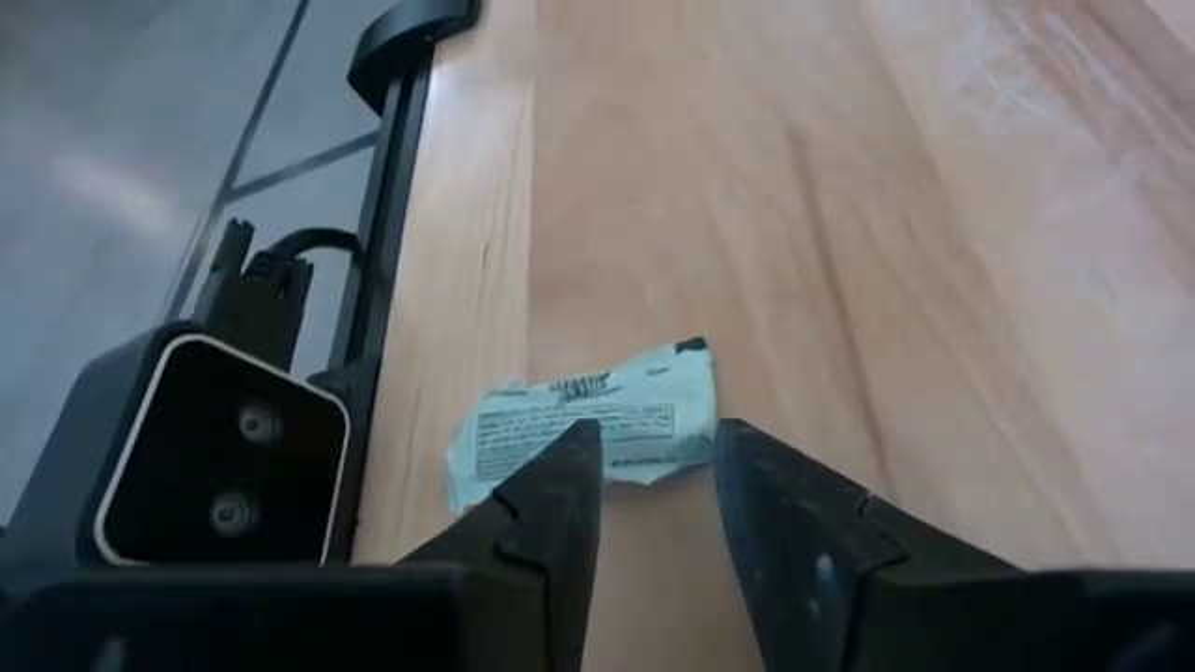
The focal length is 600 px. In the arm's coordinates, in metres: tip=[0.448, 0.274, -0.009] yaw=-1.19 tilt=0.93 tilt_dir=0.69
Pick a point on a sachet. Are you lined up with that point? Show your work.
Sachet: pixel (645, 415)
Going straight down, the gripper lands at: (657, 441)
Offset right in the picture ~ 0.001 m
Offset up in the picture ~ 0.002 m
Picture right, in the arm's axes = (cos(yaw), sin(yaw)) = (cos(-1.19), sin(-1.19)) = (0.372, -0.928)
Picture up, in the arm's axes = (-sin(yaw), cos(yaw)) = (0.928, 0.372)
Move = offset right * picture right + offset up * picture up = 0.001 * (0.372, -0.928) + 0.002 * (0.928, 0.372) = (0.002, 0.000) m
New position = tip + move = (0.448, 0.274) + (0.002, 0.000) = (0.450, 0.274) m
Length of the move = sqrt(0.002**2 + 0.000**2) = 0.002 m
Lined up (within 0.02 m)? 0.002 < 0.02, so yes
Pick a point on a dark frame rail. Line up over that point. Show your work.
Dark frame rail: pixel (381, 206)
Going straight down, the gripper lands at: (657, 441)
Offset right in the picture ~ -0.068 m
Offset up in the picture ~ 0.069 m
Picture right, in the arm's axes = (cos(yaw), sin(yaw)) = (cos(-1.19), sin(-1.19)) = (0.372, -0.928)
Picture up, in the arm's axes = (-sin(yaw), cos(yaw)) = (0.928, 0.372)
Move = offset right * picture right + offset up * picture up = -0.068 * (0.372, -0.928) + 0.069 * (0.928, 0.372) = (0.039, 0.089) m
New position = tip + move = (0.448, 0.274) + (0.039, 0.089) = (0.487, 0.363) m
Length of the move = sqrt(0.039**2 + 0.089**2) = 0.097 m
Lined up already (within 0.02 m)? 0.097 >= 0.02, so no
